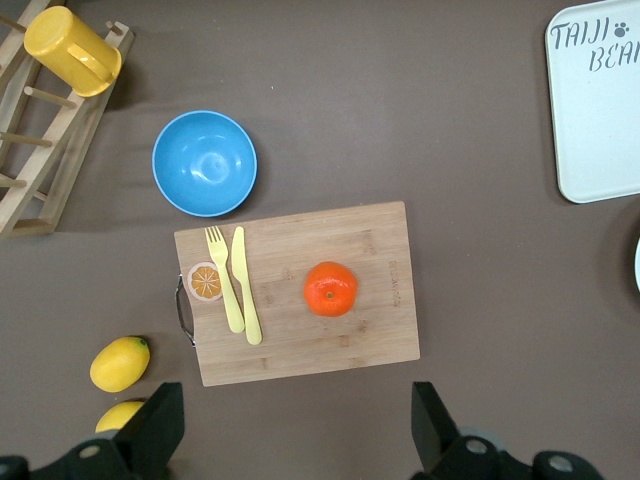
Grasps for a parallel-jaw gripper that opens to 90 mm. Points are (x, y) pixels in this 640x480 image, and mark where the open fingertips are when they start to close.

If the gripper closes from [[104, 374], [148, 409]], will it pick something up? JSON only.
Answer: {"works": false, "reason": "finger_hits_object"}

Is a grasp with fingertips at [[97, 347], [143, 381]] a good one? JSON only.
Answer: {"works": true}

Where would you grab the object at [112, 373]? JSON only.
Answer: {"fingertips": [[102, 340], [143, 383]]}

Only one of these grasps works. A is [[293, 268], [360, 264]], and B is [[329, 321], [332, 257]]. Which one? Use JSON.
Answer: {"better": "B", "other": "slips"}

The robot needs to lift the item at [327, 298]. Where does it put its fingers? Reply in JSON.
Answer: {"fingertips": [[297, 292], [362, 284]]}

